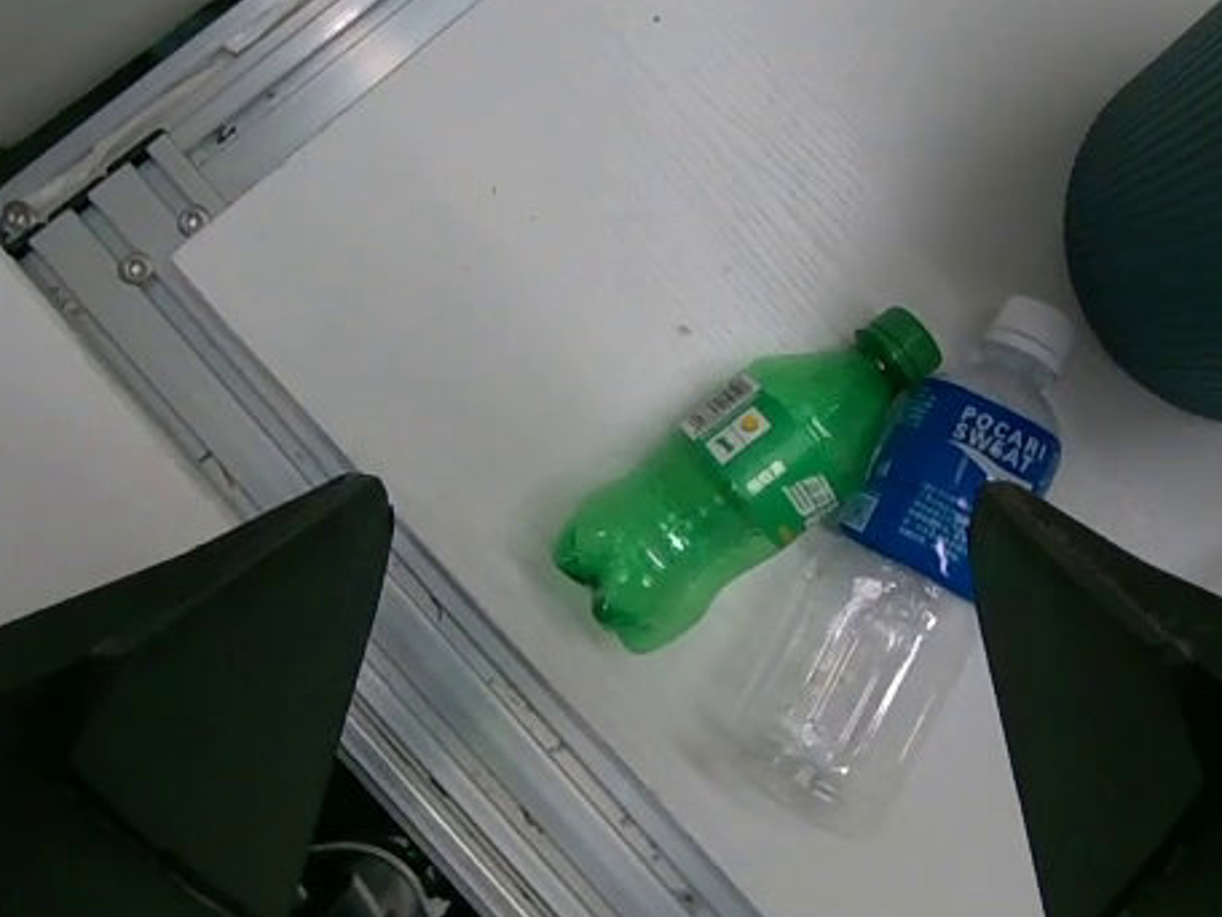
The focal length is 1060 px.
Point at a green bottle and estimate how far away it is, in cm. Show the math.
Position in the image: (775, 446)
Endpoints: (596, 597), (926, 327)
Span in the image = √((926 − 596)² + (597 − 327)²) = 426 px
Physical span ≈ 15.7 cm
Distance = focal length × physical span ÷ span in the image = 1060 × 15.7 ÷ 426 = 39.1 cm
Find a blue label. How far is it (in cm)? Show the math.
Position in the image: (955, 441)
Endpoints: (907, 564), (1000, 405)
Span in the image = √((1000 − 907)² + (564 − 405)²) = 184 px
Physical span ≈ 6.7 cm
Distance = focal length × physical span ÷ span in the image = 1060 × 6.7 ÷ 184 = 38.6 cm
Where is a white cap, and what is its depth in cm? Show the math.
Position in the image: (1027, 325)
Endpoints: (1000, 314), (1069, 348)
Span in the image = √((1069 − 1000)² + (348 − 314)²) = 77 px
Physical span ≈ 2.9 cm
Distance = focal length × physical span ÷ span in the image = 1060 × 2.9 ÷ 77 = 39.9 cm
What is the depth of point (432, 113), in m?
0.422
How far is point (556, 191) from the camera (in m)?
0.426
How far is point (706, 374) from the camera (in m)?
0.428
